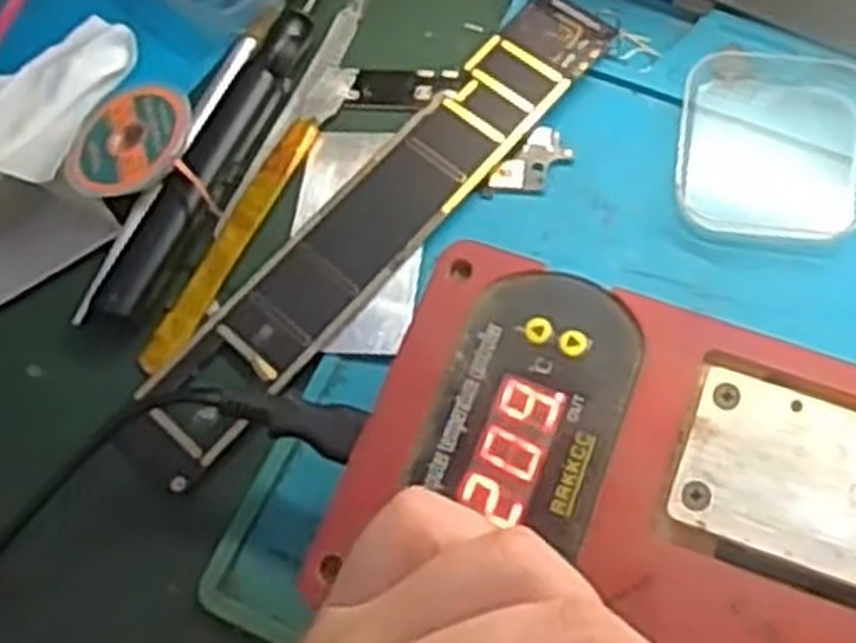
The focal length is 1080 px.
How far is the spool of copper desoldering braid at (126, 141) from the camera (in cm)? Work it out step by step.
Edge pixels: (72, 144), (186, 143)
Real size ≈ 3.9 cm
Size in pixels = sqrt((186 - 72)^2 + (144 - 143)^2) = 114 px
Depth = focal length * real size / size in pixels = 1080 * 3.9 / 114 = 36.9 cm
